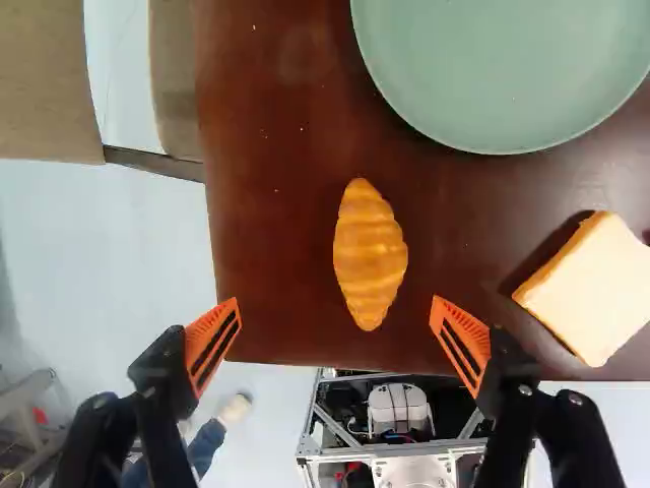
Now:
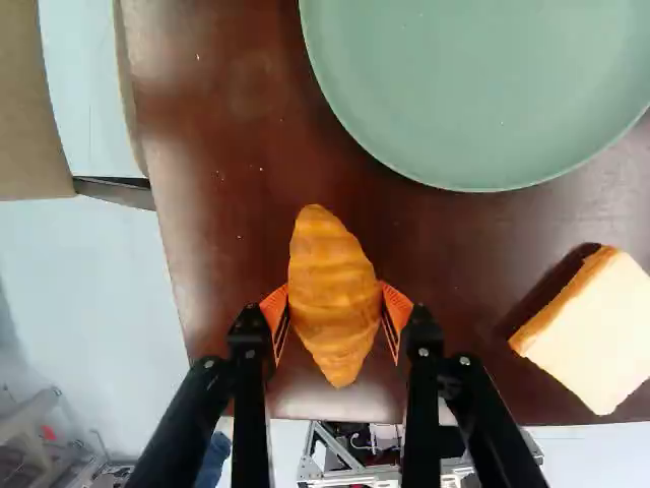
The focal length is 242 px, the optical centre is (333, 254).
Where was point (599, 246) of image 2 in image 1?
[593, 212]
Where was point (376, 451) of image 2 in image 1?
[372, 436]
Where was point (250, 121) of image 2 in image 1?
[296, 85]
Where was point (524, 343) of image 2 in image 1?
[526, 294]
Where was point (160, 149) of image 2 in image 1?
[212, 107]
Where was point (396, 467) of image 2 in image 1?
[395, 447]
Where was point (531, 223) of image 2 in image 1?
[535, 188]
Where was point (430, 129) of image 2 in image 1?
[453, 99]
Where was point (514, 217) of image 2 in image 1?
[521, 181]
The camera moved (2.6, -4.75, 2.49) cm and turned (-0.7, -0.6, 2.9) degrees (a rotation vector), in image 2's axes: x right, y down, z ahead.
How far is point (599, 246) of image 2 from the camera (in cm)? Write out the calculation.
Same point in image 1: (593, 212)
Lens distortion: too large to triangulate
Depth ~ 18.9 cm
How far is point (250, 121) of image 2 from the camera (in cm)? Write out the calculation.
Same point in image 1: (296, 85)
Lens distortion: small
Without the rotation = (296, 85) rotated by (0.7, 0.6, -2.9) degrees = (290, 83)
Shift in x = 290 - 250 = 40 px
Pixels from centre = 290 - 333 = -43 px
Depth = (focal length * move right - pixels from centre * move ahead) / shift = (242 * 2.6 - (-43) * 2.49) / 40 = (629.2 - (-107.07)) / 40 = 736.27 / 40 = 18.4 cm
